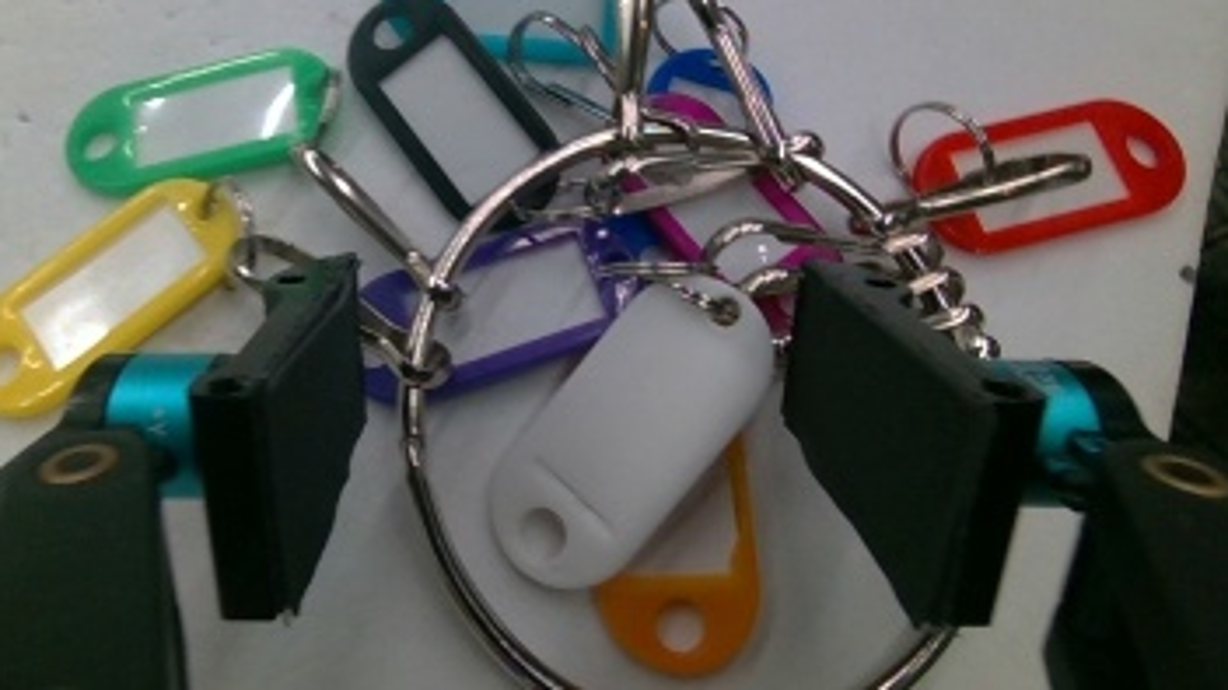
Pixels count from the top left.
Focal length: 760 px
**Question:** Estimate the actual length of the green tag seen at (201, 124). Answer in centimeters. Roughly is fine.
**Answer:** Approximately 5 centimetres.

